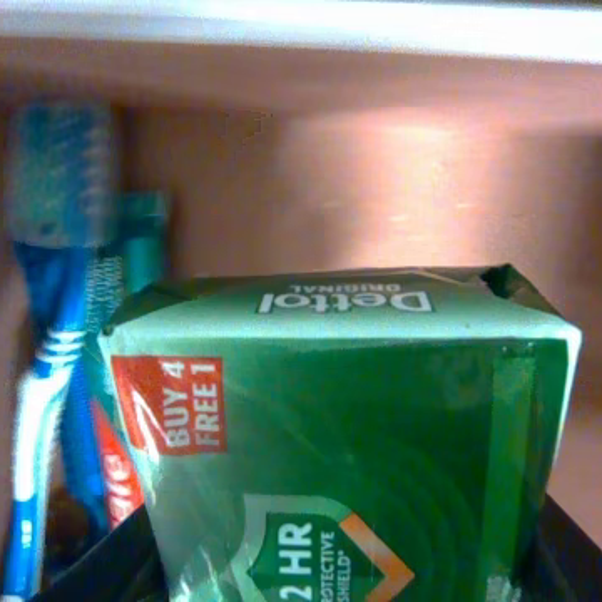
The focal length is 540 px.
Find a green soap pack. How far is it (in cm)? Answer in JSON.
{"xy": [345, 398], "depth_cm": 5.7}
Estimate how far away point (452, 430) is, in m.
0.058
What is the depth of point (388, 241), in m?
0.142
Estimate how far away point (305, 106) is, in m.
0.124
